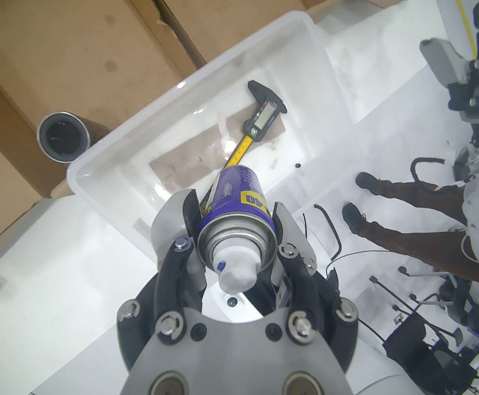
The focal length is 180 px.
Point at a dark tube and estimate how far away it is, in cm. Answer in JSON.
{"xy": [63, 137], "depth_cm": 18.0}
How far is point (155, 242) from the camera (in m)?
0.11
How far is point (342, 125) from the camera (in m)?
0.23
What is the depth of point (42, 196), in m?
0.18
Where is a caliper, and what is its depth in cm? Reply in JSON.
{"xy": [262, 111], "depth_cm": 26.3}
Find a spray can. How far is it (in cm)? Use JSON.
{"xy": [233, 194], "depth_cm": 11.3}
